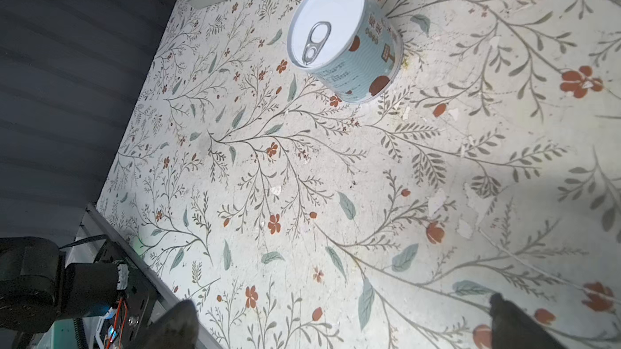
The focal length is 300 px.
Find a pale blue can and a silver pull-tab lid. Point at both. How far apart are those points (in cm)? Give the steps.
Pale blue can: at (345, 42), depth ≈ 20.4 cm
Silver pull-tab lid: at (312, 48), depth ≈ 22.4 cm
Gap across the image ≈ 2.4 cm
Depth gap = 22.4 - 20.4 = 2.0 cm
Total distance = √(gap across the image² + depth gap²) = √(2.4² + 2.0²) = 3.1 cm
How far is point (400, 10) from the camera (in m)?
0.263
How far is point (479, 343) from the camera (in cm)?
16.0
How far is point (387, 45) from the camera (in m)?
0.228
